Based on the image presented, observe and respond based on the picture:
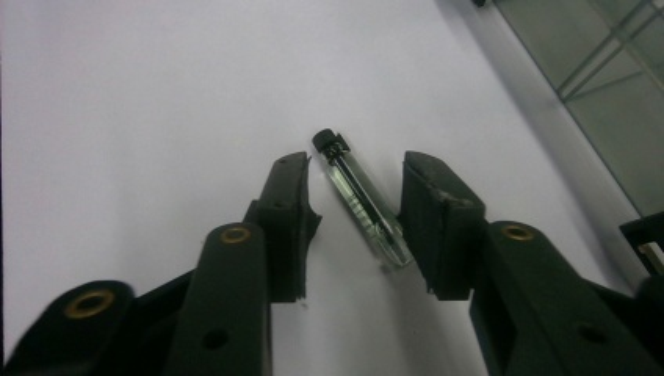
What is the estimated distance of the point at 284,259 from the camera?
0.075 m

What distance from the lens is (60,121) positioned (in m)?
0.131

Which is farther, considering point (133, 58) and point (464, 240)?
point (133, 58)

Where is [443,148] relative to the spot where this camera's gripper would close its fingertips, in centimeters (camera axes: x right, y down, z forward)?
(3.0, -2.0, 0.4)

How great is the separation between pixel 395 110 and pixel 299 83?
0.037 m

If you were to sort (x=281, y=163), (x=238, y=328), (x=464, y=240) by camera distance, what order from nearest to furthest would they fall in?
1. (x=238, y=328)
2. (x=464, y=240)
3. (x=281, y=163)

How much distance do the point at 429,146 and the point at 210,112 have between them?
0.081 m

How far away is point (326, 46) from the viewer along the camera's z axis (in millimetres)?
133

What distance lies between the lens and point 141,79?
0.135m

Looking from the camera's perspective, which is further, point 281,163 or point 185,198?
point 185,198

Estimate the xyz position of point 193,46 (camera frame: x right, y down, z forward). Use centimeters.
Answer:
(-5.6, -5.8, 13.8)

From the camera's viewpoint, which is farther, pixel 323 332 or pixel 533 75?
pixel 533 75

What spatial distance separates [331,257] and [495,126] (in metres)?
0.072

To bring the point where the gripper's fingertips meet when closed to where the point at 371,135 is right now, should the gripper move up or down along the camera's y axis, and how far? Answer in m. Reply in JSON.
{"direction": "up", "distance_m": 0.025}

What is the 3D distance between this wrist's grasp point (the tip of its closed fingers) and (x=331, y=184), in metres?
0.012

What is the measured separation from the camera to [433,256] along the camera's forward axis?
0.076m

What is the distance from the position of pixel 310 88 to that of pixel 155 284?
8.6 centimetres

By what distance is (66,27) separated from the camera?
5.75 inches

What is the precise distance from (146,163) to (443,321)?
0.372 feet

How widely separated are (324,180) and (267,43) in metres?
0.063

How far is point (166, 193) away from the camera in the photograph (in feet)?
0.390

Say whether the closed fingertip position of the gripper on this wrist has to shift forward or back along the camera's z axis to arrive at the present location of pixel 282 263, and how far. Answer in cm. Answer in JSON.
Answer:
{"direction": "back", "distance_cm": 3.7}

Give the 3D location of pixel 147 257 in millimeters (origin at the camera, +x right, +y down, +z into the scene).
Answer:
(-61, 23, 112)

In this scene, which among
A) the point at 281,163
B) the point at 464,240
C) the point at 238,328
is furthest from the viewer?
the point at 281,163

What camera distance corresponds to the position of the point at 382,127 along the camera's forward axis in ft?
0.394

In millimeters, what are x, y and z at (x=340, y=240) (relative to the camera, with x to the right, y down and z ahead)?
(3, 17, 109)

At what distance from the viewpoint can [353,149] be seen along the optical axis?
0.118 metres
